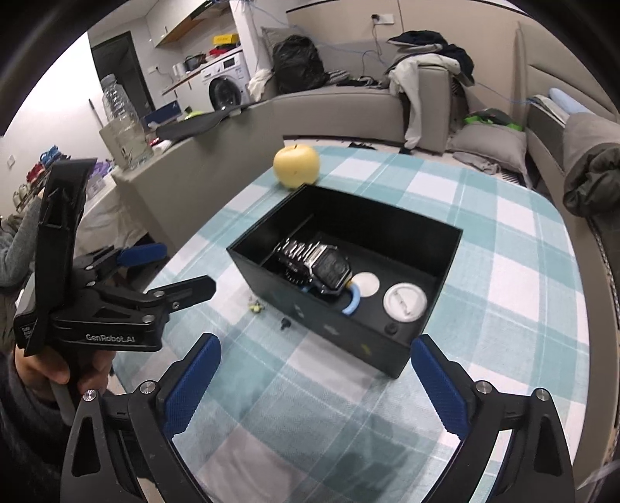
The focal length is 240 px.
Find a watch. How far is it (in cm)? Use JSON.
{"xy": [317, 264], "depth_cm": 21.1}
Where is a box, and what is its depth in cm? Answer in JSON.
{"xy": [399, 245], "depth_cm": 23.2}
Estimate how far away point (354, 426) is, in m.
0.16
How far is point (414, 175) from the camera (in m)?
0.36
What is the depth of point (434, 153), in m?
1.12
